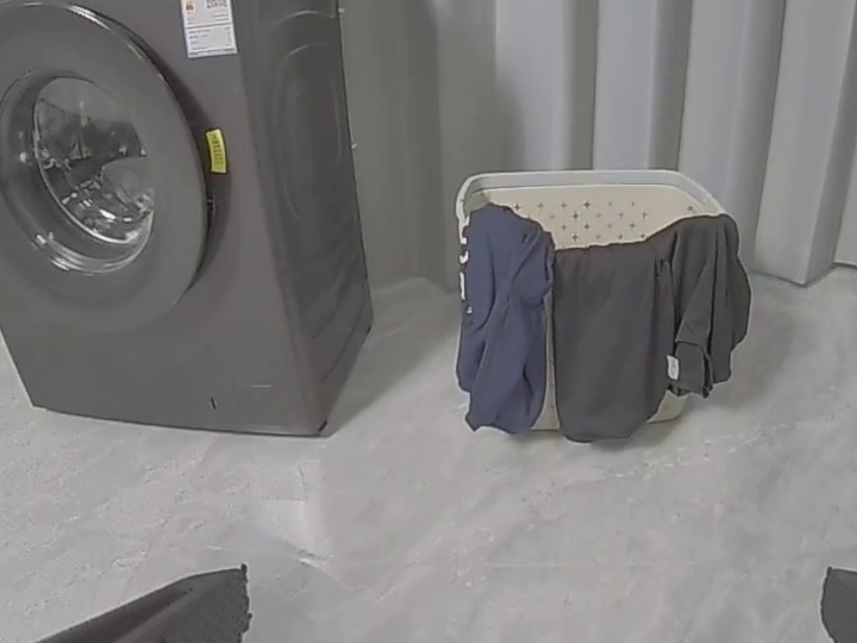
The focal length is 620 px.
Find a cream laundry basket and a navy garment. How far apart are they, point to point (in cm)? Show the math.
Cream laundry basket: at (585, 206), depth ≈ 106.4 cm
Navy garment: at (506, 250), depth ≈ 78.4 cm
Offset across the image ≈ 15.4 cm
Depth offset = 106.4 - 78.4 = 28.0 cm
Distance = √(offset across the image² + depth offset²) = √(15.4² + 28.0²) = 32.0 cm
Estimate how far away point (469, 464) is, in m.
0.91
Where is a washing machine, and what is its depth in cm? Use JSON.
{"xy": [132, 41], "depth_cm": 67.6}
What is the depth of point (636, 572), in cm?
72.3
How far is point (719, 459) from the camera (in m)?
0.90
